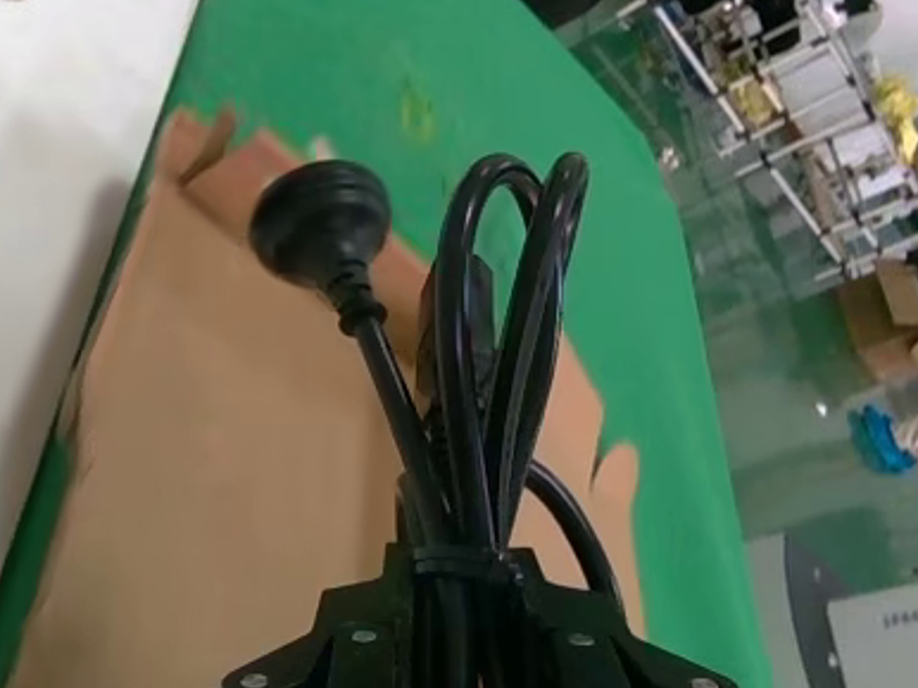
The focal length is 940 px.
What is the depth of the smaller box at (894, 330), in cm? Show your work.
Actual size ≈ 57.1 cm
Opposite edges: (870, 277), (914, 374)
Size in the image = √((914 - 870)² + (374 - 277)²) = 107 px
Distance from the camera = focal length · actual size / size in the image = 940 · 57.1 / 107 = 501.6 cm
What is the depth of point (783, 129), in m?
4.92
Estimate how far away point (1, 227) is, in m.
0.35
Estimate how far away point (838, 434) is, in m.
4.14
